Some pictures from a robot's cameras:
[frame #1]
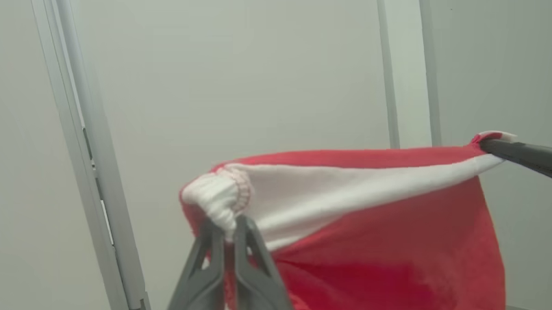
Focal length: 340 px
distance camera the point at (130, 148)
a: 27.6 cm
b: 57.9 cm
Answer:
b
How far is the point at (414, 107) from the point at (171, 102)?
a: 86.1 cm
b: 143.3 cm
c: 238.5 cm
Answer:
a
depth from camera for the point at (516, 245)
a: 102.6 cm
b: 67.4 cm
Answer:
a
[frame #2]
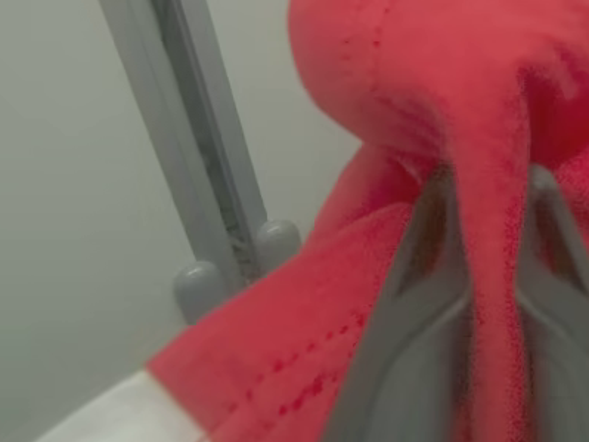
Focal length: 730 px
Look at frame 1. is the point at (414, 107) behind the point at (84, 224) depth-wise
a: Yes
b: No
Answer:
a
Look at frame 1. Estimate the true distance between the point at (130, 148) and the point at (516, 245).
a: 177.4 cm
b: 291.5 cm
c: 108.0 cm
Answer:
c
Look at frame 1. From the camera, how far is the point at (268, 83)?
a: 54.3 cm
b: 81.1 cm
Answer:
b
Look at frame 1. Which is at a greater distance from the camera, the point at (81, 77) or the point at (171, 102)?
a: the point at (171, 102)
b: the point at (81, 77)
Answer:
a
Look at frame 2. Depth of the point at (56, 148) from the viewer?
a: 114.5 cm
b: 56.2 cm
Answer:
b
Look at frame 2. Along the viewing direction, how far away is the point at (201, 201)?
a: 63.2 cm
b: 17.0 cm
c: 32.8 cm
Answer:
a
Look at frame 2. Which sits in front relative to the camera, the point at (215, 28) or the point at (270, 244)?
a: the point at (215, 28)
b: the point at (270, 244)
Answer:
a
